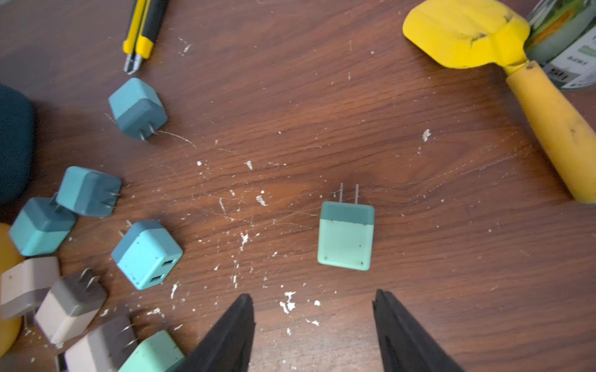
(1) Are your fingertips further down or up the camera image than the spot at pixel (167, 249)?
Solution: down
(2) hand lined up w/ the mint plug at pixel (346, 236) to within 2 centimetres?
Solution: nope
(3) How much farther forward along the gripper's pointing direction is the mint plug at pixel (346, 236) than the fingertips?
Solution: approximately 68 millimetres
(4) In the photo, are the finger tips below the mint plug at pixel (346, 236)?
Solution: yep
